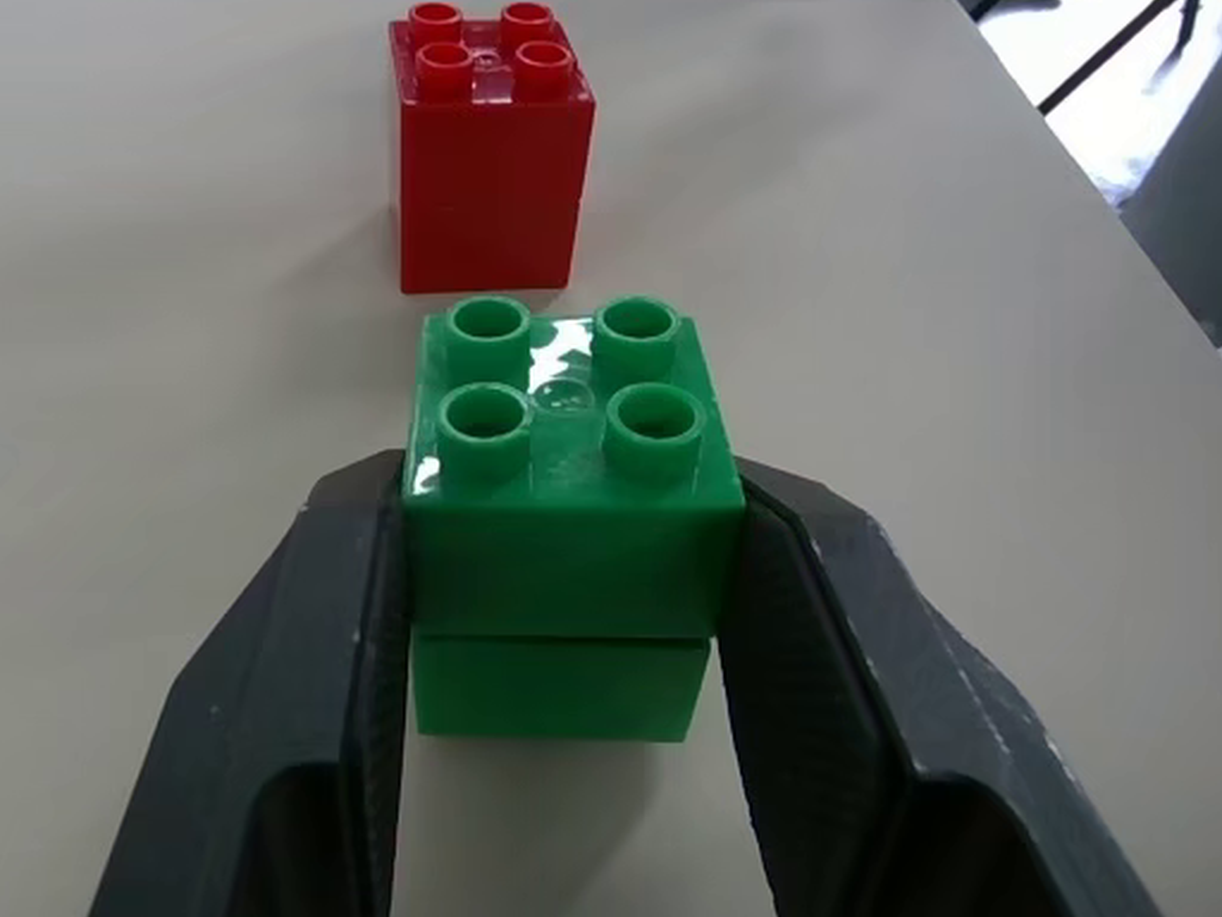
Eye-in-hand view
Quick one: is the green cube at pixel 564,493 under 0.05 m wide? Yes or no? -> Yes
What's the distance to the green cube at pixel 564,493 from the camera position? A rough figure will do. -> About 0.09 m
